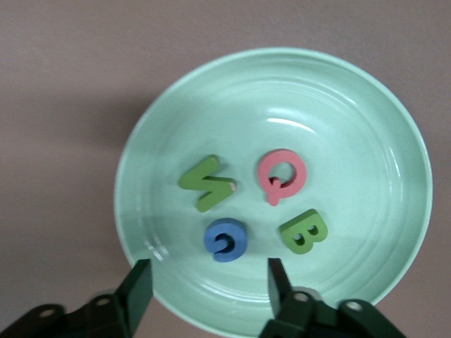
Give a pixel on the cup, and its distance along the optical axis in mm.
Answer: I can't spot any cup.
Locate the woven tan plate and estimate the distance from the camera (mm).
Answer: I'd need a view that shows the woven tan plate, and this one doesn't.
